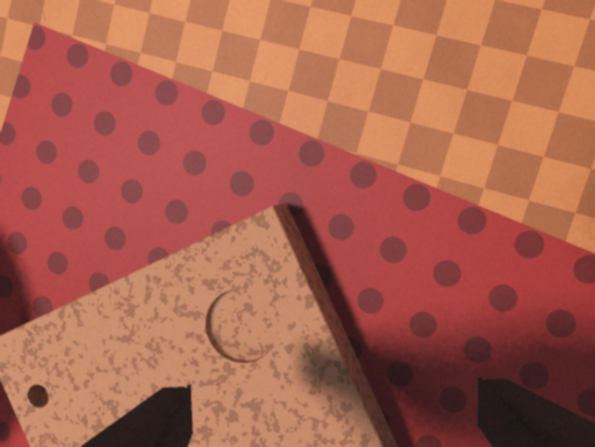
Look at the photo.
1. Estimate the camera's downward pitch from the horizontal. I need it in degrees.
77
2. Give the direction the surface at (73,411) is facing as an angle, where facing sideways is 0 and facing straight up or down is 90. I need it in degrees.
90
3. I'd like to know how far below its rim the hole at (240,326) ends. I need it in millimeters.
3
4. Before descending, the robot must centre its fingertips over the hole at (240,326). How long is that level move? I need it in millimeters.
44
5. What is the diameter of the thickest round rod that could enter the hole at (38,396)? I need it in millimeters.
10
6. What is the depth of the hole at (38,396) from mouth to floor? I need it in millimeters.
9
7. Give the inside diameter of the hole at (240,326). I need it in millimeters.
29
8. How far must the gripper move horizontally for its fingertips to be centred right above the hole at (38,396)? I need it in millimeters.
137
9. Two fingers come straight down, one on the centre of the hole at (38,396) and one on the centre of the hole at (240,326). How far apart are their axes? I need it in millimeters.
97
